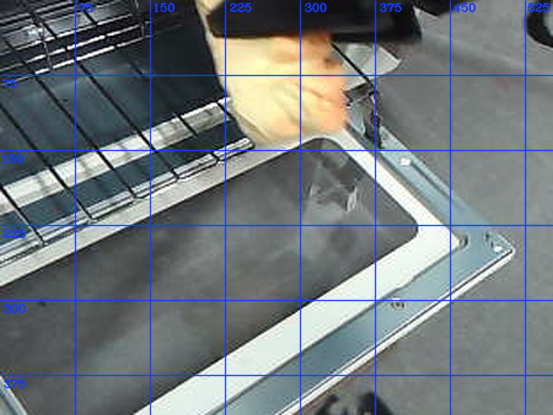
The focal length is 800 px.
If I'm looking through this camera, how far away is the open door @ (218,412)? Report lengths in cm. 35.5 centimeters.
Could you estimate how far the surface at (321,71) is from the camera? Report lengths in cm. 34.1 centimeters.
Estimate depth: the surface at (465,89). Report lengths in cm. 59.1 centimeters.
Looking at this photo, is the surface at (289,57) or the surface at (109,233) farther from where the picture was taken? The surface at (109,233).
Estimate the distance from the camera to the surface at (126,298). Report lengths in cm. 43.2 centimeters.
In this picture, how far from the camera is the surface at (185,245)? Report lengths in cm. 46.0 centimeters.
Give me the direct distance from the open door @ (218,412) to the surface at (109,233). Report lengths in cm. 12.3 centimeters.
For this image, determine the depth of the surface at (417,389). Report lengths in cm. 42.5 centimeters.
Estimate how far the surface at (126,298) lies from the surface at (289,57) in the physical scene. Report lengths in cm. 16.8 centimeters.
